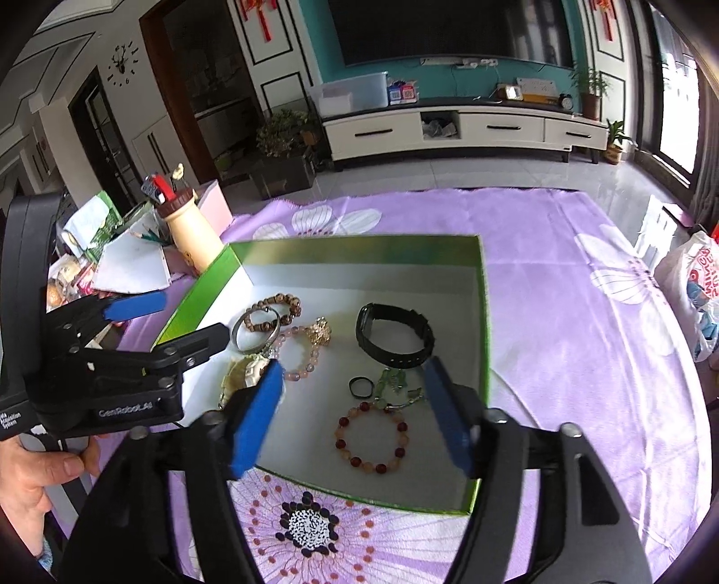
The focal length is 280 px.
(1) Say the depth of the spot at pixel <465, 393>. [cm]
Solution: 8.4 centimeters
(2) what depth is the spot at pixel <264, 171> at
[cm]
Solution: 157.8 centimeters
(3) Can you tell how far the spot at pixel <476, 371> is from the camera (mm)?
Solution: 175 millimeters
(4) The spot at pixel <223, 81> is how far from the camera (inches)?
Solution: 103.0 inches
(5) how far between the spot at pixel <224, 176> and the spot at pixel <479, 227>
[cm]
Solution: 287.8 centimeters
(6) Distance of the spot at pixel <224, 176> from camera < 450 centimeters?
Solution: Yes
